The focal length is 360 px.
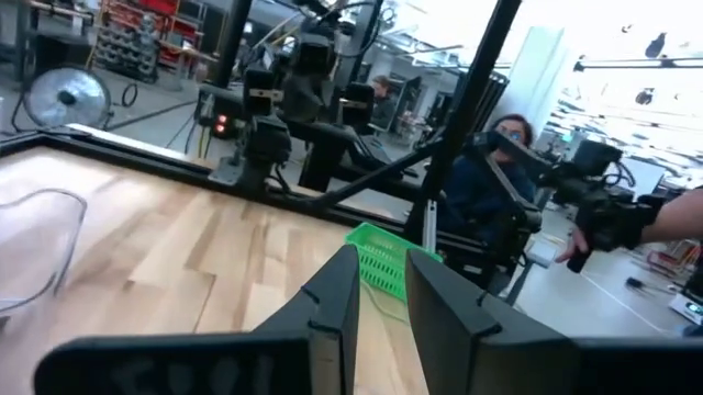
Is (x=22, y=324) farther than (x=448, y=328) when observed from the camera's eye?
Yes

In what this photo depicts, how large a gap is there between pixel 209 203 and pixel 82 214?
19.8cm

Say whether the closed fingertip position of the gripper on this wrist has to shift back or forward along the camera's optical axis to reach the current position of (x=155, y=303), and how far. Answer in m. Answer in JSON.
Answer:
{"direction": "forward", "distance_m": 0.263}

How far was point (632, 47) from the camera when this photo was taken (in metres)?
3.669

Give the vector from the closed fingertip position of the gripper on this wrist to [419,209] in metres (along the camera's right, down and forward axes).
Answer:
(0.133, -0.002, 0.682)

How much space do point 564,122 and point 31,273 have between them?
4615mm

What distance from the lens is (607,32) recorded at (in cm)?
371.1

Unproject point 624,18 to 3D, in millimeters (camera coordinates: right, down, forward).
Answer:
(2786, -1893, 3631)

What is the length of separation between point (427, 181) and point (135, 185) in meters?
0.568

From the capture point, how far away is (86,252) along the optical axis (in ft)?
1.335

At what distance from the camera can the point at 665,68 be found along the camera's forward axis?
11.551ft

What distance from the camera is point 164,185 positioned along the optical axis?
64.4 cm

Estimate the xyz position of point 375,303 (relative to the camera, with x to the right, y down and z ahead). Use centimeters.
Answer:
(3.0, 15.0, 52.1)

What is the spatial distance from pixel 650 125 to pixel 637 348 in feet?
15.778

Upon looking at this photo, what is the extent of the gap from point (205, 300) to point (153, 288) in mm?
58

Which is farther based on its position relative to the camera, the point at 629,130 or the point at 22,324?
the point at 629,130

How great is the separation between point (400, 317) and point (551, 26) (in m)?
4.467

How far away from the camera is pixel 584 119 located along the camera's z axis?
389.6 centimetres

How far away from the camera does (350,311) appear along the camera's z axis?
7.2 centimetres

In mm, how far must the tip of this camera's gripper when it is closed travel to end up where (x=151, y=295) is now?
364

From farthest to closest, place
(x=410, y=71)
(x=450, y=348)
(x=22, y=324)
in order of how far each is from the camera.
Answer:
1. (x=410, y=71)
2. (x=22, y=324)
3. (x=450, y=348)

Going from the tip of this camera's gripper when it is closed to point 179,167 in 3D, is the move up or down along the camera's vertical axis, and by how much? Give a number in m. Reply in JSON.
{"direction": "up", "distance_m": 0.087}

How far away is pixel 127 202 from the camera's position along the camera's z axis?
0.545m

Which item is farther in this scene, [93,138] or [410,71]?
[410,71]

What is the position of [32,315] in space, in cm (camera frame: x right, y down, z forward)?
(-28.2, 10.0, 30.8)

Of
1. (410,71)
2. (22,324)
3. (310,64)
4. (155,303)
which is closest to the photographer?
(22,324)

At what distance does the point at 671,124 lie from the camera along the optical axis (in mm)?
3580
